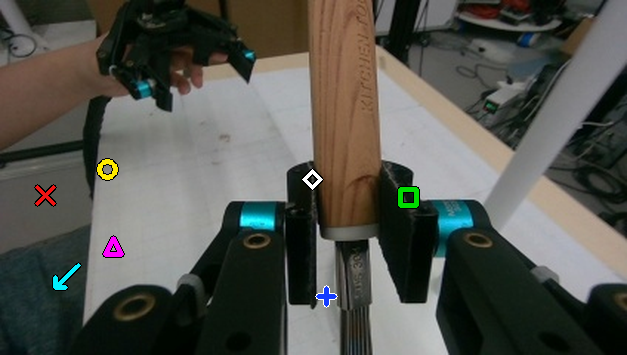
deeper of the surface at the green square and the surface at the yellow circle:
the surface at the yellow circle
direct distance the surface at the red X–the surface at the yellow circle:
43.9 inches
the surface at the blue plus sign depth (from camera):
12.0 inches
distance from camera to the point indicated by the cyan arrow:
14.1 inches
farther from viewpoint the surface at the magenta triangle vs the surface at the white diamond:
the surface at the magenta triangle
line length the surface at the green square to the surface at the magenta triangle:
13.9 inches
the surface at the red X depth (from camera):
48.3 inches
